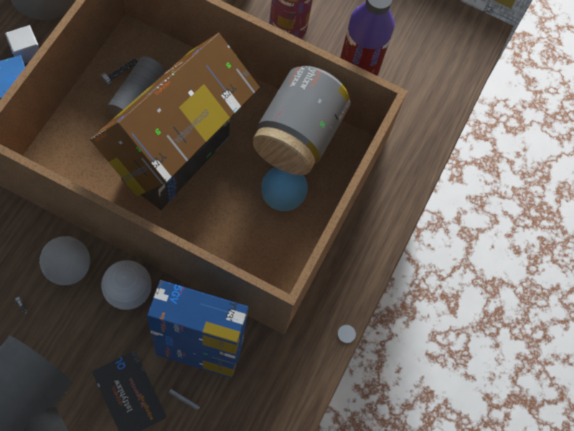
(1) How far is the spot at pixel (554, 238) from where the picture was taken?
Solution: 209.0 cm
(2) How far is the bolt at (117, 72) from where the picture was taken?
Solution: 112.8 cm
(3) How far is the spot at pixel (211, 177) from where the picture was taken?
Solution: 109.7 cm
(4) How far is the bottle at (369, 35) from where the picture was taken?
Solution: 105.8 cm
